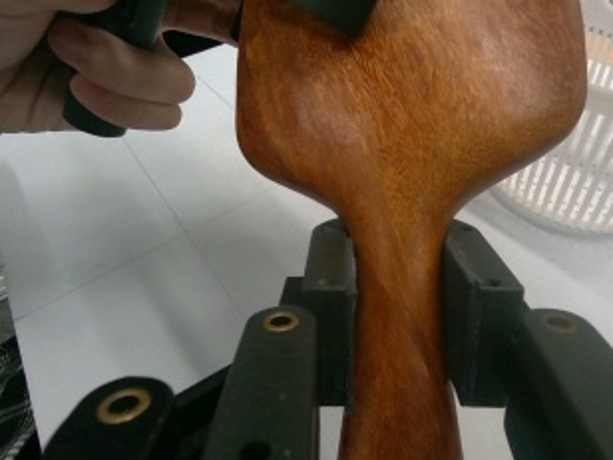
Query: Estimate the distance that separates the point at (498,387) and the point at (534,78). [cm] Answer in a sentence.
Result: They're about 6.2 cm apart.
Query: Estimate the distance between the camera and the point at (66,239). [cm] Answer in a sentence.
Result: Its depth is about 31.1 cm.
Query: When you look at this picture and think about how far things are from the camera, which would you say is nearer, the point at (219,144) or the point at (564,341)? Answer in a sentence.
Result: The point at (564,341) is closer.
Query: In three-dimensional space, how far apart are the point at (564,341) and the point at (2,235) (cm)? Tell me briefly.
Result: About 35.9 cm, straight-line.
